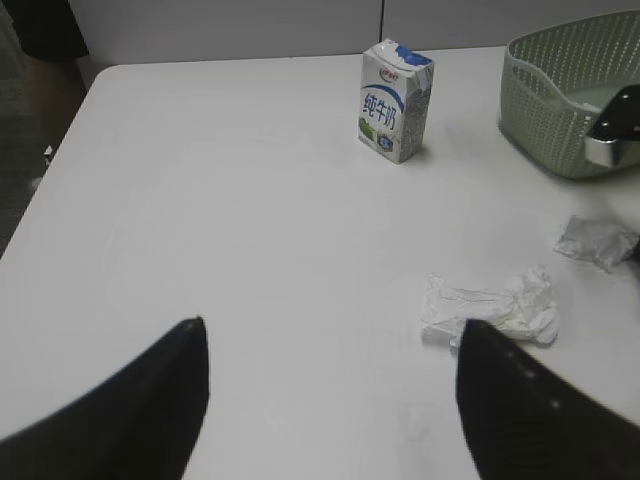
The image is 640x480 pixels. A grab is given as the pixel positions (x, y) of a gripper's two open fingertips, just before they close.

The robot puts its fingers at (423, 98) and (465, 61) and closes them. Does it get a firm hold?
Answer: No

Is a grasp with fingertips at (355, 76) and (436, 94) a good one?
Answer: Yes

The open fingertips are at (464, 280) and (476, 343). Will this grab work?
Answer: Yes

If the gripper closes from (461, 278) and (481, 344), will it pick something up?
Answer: Yes

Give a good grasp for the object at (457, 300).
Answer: [[469, 286], [489, 340]]

